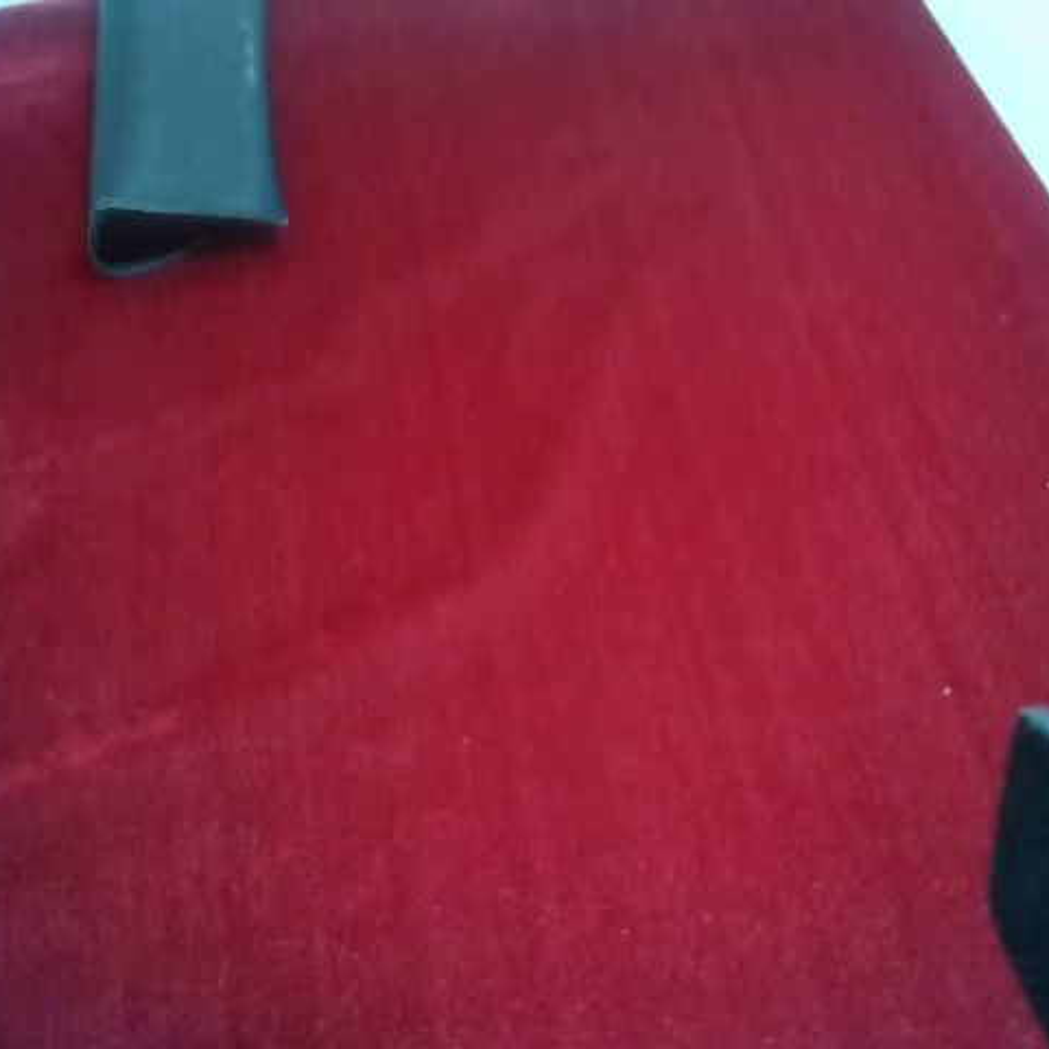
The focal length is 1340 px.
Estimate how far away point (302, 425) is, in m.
0.46
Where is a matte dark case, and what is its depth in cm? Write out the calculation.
Location: (182, 132)
Opposite edges: (92, 137), (272, 137)
Size in the image = 272 − 92 = 180 px
Actual size ≈ 6.4 cm
Depth = focal length × actual size ÷ size in the image = 1340 × 6.4 ÷ 180 = 47.6 cm
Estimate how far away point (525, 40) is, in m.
0.57
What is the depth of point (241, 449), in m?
0.45
